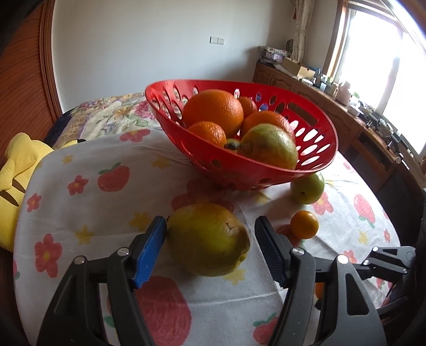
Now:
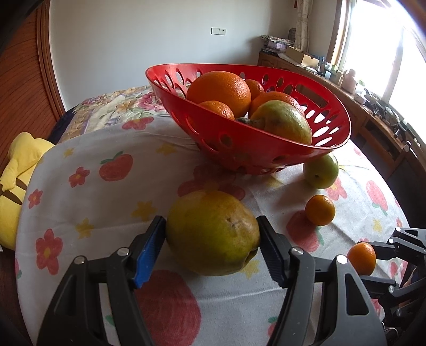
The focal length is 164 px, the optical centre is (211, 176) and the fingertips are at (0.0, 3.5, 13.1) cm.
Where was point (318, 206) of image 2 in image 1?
[302, 221]
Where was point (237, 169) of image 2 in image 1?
[227, 185]
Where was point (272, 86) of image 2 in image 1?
[265, 103]
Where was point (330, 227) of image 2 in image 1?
[314, 241]
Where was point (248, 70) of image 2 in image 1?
[242, 87]
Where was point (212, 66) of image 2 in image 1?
[208, 83]
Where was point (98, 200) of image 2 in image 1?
[96, 209]
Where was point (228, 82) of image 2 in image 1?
[221, 102]
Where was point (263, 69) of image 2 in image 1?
[257, 86]
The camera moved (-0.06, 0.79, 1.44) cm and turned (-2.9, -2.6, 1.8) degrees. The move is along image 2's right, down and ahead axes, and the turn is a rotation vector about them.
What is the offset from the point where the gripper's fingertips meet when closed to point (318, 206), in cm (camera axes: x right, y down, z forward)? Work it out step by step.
Match in image 1: (302, 221)
Lens distortion: too large to triangulate
Depth by eye ≈ 13.7 cm
Right of the camera ≈ 10.7 cm
Down from the camera ≈ 3.0 cm
From the fingertips = (right, down, depth) − fingertips = (10.7, 3.0, 13.7) − (0.0, 3.5, 13.1) = (10.7, -0.5, 0.6) cm
Between the fingers? no
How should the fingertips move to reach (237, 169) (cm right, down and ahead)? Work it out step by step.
Match in image 1: (227, 185)
Lens distortion: small
With the camera's turn undone = (227, 185) rotated by (2.9, 2.6, -1.8) degrees = (235, 176)
Disparity in y = 176 − 169 = 7 px, too small to triangulate
Depth by eye ≈ 17.7 cm
Right of the camera = (x − centre x) × depth ÷ focal length = (237 − 211) × 17.7 ÷ 164 = 2.8 cm
Down from the camera = (y − centre y) × depth ÷ focal length = (169 − 176) × 17.7 ÷ 164 = -0.8 cm
From the fingertips = (right, down, depth) − fingertips = (2.8, -0.8, 17.7) − (0.0, 3.5, 13.1) = (2.8, -4.3, 4.6) cm
Between the fingers? no
